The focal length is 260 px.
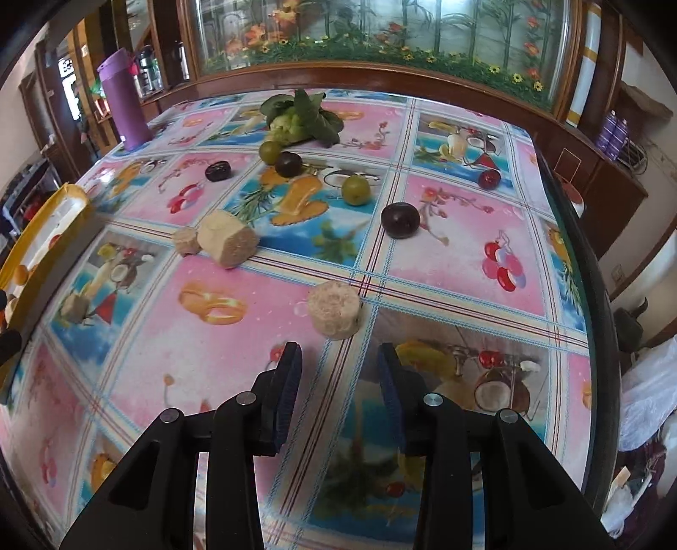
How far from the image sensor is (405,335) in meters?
0.140

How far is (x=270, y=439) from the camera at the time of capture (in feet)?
0.214

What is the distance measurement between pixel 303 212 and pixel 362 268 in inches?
2.77

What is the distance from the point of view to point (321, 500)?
9.1cm

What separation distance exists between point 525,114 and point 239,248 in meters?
1.201

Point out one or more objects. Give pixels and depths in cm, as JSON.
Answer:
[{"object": "round pale chunk", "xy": [334, 311], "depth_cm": 13.2}, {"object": "patterned tablecloth", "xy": [444, 262], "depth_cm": 16.9}, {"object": "dark plum", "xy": [400, 220], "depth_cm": 17.0}, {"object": "larger tan block", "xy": [229, 243], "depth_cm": 14.9}]

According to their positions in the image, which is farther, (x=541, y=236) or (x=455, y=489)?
(x=541, y=236)

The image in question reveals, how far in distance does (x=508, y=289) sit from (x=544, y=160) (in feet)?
0.918

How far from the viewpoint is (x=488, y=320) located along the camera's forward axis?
0.143 metres

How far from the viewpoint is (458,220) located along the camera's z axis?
194mm

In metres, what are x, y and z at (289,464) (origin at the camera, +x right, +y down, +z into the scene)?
(-0.023, 0.088, 0.102)

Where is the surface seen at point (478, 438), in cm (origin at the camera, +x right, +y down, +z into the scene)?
(4.5, 5.0, 6.3)

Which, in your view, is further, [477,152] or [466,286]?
[477,152]

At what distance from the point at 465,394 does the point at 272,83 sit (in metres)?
1.338

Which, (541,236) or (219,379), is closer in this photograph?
(219,379)

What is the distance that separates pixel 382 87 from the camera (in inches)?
33.27

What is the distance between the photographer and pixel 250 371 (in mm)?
129

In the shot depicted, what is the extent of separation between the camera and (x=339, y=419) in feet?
0.379
